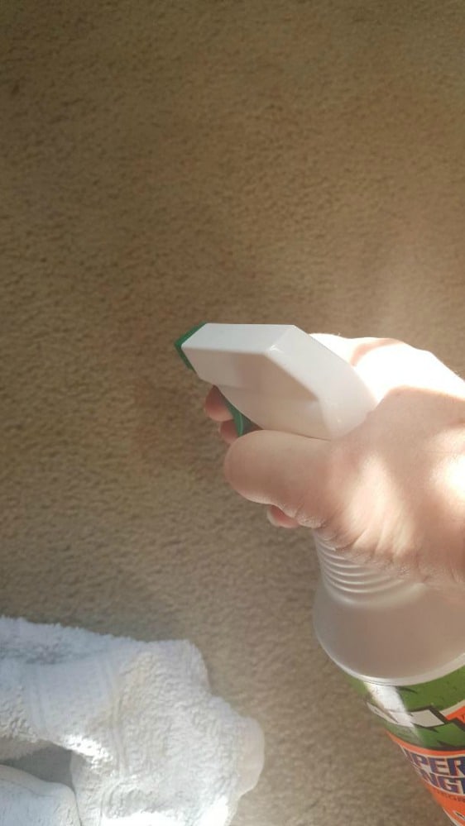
The bottle neck at (x=354, y=576) is how far from the camera? (in cm) Approx. 51.8 centimeters
depth of the white spray nozzle
(in cm) Approx. 46.7 centimeters
